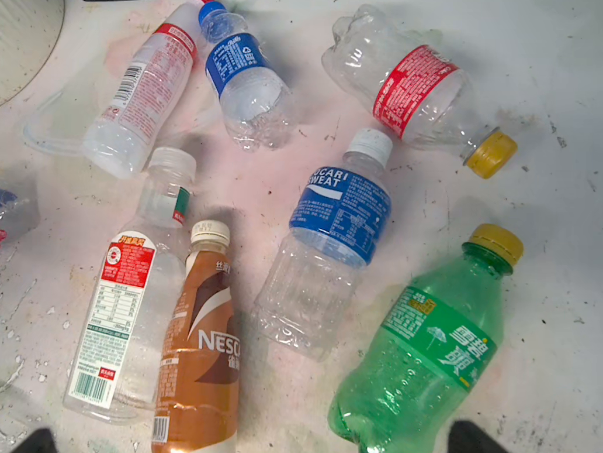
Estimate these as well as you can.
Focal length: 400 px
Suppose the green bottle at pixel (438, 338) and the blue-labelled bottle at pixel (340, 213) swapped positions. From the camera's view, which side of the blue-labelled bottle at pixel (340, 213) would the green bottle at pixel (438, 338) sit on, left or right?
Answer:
Left
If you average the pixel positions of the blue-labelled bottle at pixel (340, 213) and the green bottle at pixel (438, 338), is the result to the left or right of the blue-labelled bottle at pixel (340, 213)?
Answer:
Right
